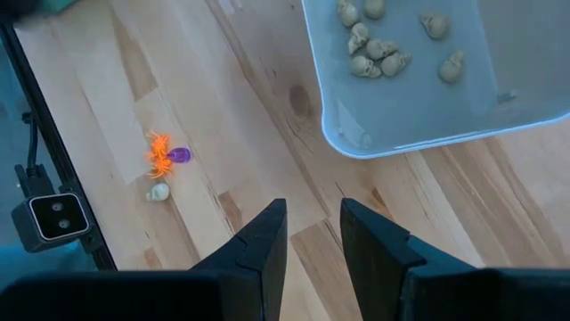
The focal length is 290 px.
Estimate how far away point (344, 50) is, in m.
0.246
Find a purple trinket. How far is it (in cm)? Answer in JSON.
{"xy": [179, 155], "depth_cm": 28.3}
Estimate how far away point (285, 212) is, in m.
0.092
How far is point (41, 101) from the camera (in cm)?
32.5
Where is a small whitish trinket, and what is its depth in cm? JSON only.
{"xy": [158, 193], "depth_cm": 27.5}
